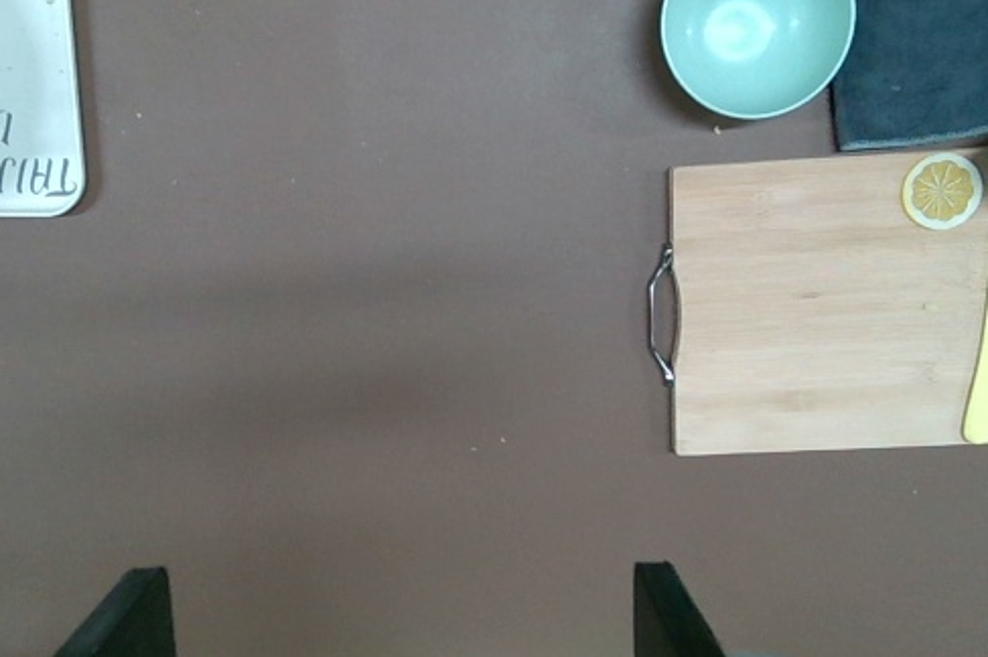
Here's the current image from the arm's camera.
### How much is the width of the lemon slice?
2.3 inches

